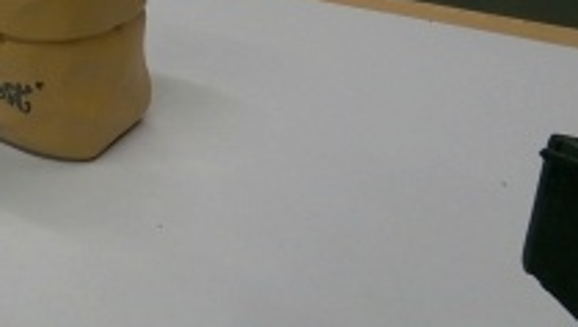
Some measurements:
farther item, the spot at <403, 20> vs the tan pot at pixel <56, 53> - the spot at <403, 20>
farther item, the spot at <279, 92> vs the spot at <516, 287> - the spot at <279, 92>
farther item, the spot at <12, 179> vs the spot at <389, 317> - the spot at <12, 179>
the spot at <516, 287> to the table at pixel <317, 243> straight line - 66 millimetres
the table at pixel <317, 243> camera range - 227 millimetres
the spot at <392, 298> camera distance - 209 millimetres
